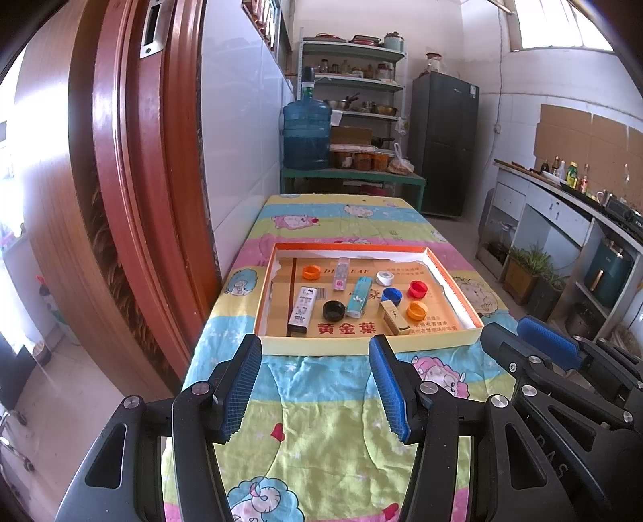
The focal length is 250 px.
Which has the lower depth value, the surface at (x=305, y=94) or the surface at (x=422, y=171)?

surface at (x=305, y=94)

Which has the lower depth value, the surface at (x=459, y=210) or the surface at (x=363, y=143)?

surface at (x=363, y=143)

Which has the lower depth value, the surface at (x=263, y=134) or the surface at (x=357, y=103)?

surface at (x=263, y=134)

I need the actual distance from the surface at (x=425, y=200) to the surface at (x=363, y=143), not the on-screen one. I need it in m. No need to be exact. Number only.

1.2

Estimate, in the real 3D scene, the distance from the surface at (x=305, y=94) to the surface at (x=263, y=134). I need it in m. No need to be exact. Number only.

0.6

